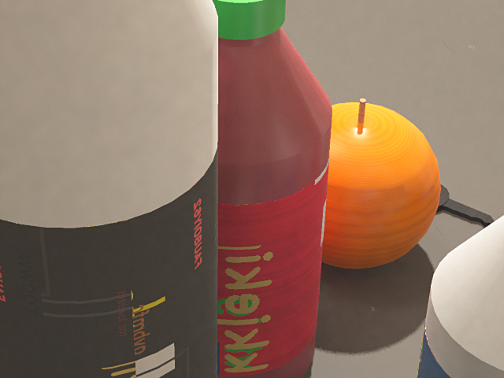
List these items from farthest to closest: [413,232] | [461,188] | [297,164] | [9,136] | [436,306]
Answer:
[461,188] → [413,232] → [297,164] → [436,306] → [9,136]

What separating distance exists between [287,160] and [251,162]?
0.012m

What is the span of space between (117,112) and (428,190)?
227 millimetres

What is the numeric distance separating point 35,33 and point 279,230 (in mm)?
153

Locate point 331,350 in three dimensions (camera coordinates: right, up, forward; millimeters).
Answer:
(31, -64, 470)

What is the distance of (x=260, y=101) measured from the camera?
0.377 metres

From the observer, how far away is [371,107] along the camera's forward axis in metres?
0.491

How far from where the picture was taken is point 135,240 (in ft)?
0.989

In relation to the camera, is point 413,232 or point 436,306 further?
point 413,232

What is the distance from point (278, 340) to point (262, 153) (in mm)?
86

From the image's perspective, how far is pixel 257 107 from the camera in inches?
14.85

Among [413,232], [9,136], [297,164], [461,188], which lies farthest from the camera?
[461,188]

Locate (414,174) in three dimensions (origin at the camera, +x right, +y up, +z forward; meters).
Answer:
(0.064, 0.006, 0.473)

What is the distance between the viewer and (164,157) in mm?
292

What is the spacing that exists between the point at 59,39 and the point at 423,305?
26.4 cm

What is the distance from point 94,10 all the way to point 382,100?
358 mm

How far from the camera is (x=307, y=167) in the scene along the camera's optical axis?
392mm

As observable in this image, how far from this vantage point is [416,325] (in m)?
0.482

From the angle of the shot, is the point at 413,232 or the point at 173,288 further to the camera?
the point at 413,232

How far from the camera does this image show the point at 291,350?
44.1cm

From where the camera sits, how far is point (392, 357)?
0.468 meters

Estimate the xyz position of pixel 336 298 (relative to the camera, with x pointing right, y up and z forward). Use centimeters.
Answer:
(3.5, -4.5, 49.3)
